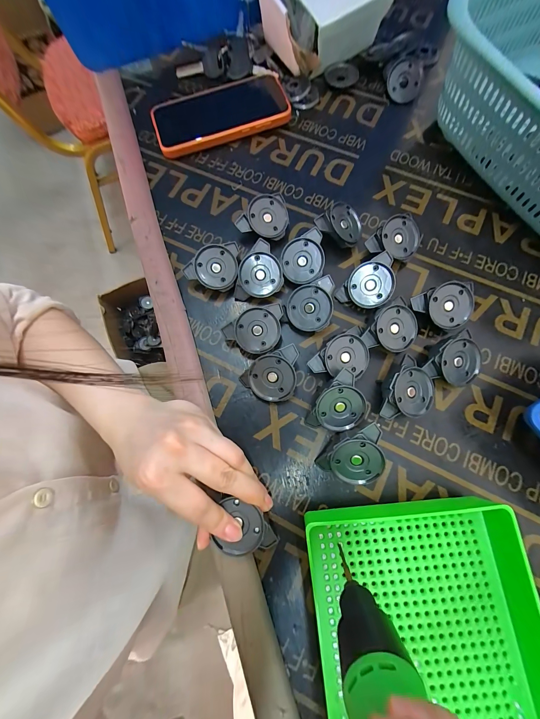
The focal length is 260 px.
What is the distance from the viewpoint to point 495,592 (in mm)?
195

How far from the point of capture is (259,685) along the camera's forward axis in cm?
18.5

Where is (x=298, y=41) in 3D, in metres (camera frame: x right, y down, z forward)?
(0.034, -0.374, 0.306)

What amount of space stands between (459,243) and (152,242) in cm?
33.3

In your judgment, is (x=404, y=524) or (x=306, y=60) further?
(x=306, y=60)

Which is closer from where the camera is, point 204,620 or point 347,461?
point 347,461

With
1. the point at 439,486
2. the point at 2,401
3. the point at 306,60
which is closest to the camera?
the point at 2,401

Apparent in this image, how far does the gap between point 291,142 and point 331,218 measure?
142 mm

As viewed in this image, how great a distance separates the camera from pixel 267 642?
195 millimetres

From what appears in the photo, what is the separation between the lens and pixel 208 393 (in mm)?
249

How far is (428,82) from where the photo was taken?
33.2 centimetres

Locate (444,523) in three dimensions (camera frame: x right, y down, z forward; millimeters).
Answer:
(139, 131, 207)

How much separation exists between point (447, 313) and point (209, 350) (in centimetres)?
23.0

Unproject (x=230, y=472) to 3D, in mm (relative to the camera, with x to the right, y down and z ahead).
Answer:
(-30, 84, 193)

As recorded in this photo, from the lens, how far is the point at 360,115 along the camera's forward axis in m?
0.33

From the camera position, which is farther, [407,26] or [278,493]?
[407,26]

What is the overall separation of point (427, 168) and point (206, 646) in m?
1.24

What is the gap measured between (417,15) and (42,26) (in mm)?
1672

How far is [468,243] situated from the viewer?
28.0cm

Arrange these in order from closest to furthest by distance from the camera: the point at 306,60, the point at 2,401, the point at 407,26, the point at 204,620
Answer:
the point at 2,401, the point at 306,60, the point at 407,26, the point at 204,620

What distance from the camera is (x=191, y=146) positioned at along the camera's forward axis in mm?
311

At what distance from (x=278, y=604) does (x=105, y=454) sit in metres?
0.22

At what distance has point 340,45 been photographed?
323mm
